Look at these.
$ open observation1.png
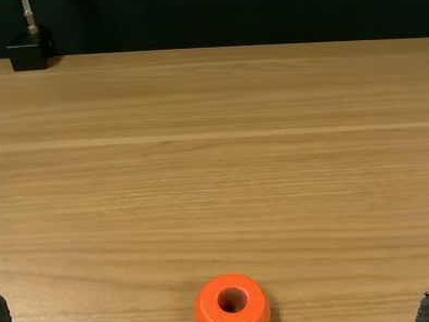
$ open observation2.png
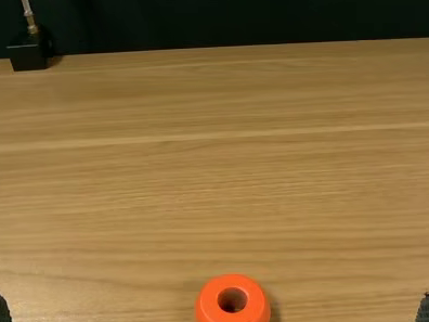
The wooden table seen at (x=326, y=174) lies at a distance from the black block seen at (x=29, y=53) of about 16.6 inches.
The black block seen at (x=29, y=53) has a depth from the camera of 21.9 inches.
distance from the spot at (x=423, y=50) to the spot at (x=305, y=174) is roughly 13.3 inches
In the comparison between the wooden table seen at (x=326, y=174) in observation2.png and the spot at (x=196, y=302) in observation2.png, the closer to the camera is the spot at (x=196, y=302) in observation2.png.
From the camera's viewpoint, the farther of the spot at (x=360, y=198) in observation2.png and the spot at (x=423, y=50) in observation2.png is the spot at (x=423, y=50) in observation2.png.
